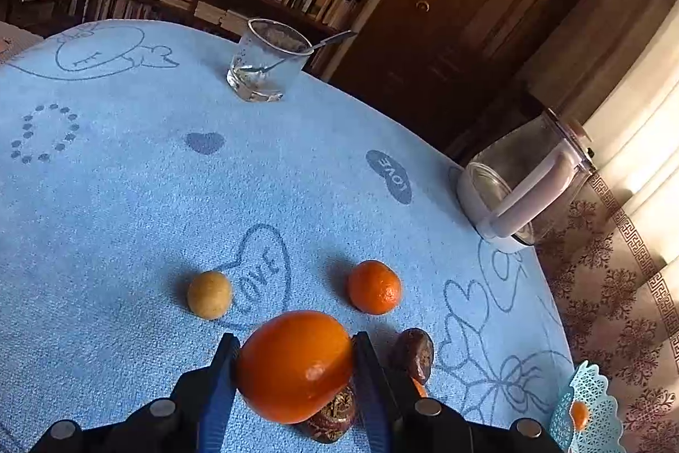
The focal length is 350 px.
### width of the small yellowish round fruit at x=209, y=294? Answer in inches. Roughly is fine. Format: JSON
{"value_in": 1}

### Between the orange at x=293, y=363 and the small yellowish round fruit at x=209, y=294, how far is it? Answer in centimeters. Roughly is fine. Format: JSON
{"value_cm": 9}

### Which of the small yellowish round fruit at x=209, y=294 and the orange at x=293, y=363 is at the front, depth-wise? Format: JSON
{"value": "orange"}

